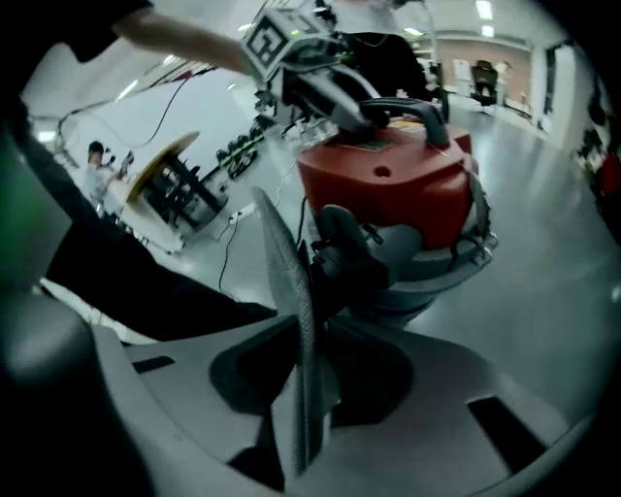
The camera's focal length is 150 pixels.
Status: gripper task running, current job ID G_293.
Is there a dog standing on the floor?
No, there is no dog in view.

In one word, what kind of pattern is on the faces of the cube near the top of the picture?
Squares

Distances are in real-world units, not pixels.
Distance from the spot at (x=218, y=126) to the spot at (x=248, y=244)?
~3862 mm

Give an estimate of the distance between the spot at (x=248, y=152) and the point seen at (x=346, y=255).
~2632 mm

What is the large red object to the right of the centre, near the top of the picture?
It is a red case-like machine top with a dark carrying handle.

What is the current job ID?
G_293

